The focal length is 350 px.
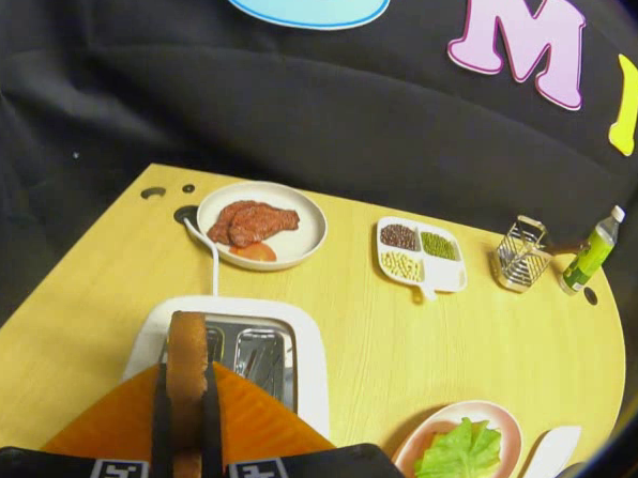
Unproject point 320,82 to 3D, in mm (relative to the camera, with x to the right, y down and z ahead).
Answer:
(22, -293, 537)

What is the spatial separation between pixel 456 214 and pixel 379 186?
0.193 meters

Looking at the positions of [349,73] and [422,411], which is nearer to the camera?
[422,411]

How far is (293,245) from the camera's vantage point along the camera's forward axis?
0.516 m

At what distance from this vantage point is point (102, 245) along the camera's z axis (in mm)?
434

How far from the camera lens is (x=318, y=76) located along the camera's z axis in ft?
1.737

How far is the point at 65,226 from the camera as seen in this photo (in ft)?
2.259

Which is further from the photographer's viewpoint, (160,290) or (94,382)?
(160,290)

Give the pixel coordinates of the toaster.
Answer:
(312, 365)

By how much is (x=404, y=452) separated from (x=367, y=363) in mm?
134

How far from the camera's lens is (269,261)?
1.557 ft

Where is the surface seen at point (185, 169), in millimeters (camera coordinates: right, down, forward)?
(-257, -160, 643)

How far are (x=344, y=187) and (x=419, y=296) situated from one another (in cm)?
30.0

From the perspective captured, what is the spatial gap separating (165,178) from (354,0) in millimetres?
507

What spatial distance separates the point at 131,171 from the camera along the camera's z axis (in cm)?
66.5

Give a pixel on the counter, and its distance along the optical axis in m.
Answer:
(461, 344), 0.434 m

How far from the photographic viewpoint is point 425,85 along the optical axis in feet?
1.747

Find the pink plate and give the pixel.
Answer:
[504, 430]

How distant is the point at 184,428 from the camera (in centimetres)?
9.6

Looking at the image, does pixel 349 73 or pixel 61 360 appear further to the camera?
pixel 349 73
